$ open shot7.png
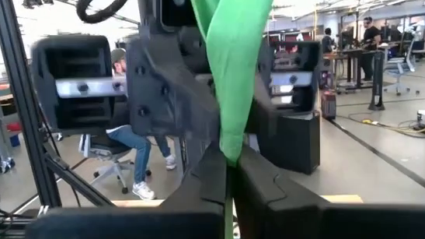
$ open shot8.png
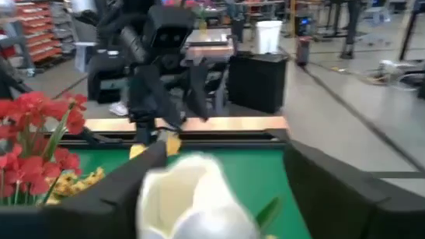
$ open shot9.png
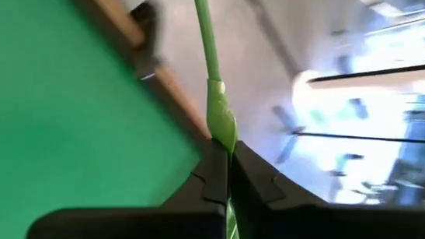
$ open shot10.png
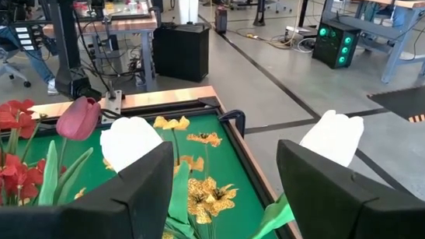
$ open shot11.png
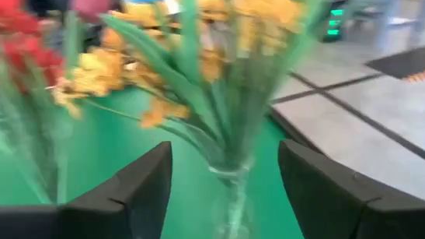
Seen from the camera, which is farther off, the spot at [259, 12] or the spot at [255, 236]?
The spot at [255, 236]
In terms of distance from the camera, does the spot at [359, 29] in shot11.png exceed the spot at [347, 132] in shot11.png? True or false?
True
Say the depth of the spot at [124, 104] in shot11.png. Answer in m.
0.645 meters
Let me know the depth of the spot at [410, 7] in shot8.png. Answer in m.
3.245 meters
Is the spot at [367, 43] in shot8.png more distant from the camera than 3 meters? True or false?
True
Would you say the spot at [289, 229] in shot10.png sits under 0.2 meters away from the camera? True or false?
False
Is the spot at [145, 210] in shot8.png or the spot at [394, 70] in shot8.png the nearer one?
The spot at [145, 210] in shot8.png
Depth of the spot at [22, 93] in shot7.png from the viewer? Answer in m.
0.524 meters
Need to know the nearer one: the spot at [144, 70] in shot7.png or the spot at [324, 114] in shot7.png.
The spot at [144, 70] in shot7.png
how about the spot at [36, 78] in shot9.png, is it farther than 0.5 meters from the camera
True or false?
False
